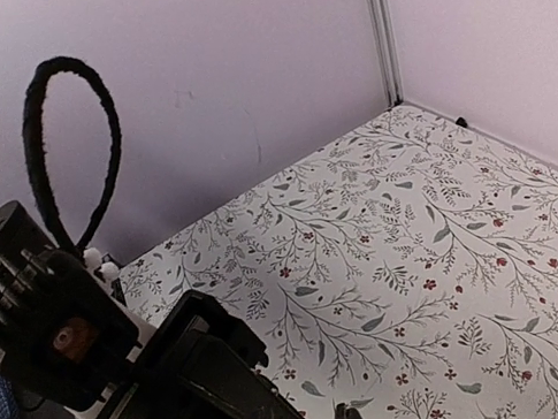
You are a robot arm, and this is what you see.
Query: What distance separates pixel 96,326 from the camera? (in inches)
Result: about 3.8 in
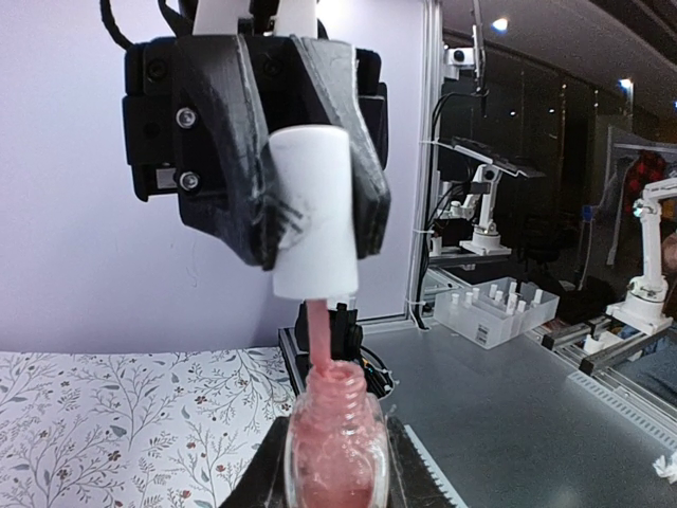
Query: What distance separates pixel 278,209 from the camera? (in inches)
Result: about 2.4 in
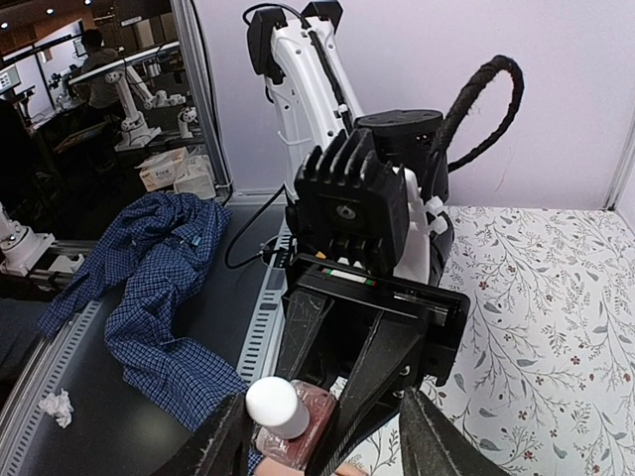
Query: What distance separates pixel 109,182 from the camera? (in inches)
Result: about 106.5 in
